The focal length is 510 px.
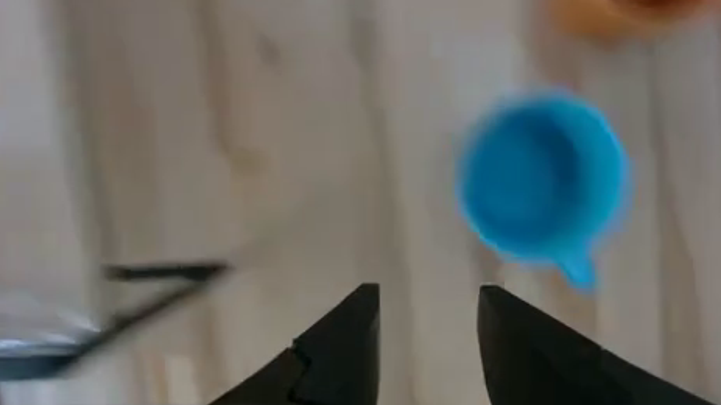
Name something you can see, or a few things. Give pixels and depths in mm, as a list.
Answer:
- blue mug (544, 179): 318 mm

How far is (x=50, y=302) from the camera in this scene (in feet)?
1.38

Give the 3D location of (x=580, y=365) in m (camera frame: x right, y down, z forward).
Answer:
(0.030, 0.022, 0.067)

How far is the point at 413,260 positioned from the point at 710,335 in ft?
0.80

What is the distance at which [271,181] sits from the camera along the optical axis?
398 mm

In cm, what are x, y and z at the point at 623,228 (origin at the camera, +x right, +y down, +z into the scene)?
(20.3, 2.0, 37.7)

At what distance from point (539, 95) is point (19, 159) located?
410 millimetres

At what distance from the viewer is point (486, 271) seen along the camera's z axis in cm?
38.9

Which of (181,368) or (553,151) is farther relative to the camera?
(181,368)

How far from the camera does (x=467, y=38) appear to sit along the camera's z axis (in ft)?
1.24

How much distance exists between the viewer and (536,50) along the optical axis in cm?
37.3

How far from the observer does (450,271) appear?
392mm

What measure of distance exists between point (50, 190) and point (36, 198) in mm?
14

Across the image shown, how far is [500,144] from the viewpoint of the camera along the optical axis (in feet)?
1.05

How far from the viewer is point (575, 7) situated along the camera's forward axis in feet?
1.01

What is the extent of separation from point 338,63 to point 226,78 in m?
0.09

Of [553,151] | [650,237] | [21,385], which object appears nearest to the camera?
[553,151]

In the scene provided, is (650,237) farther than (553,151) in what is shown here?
Yes
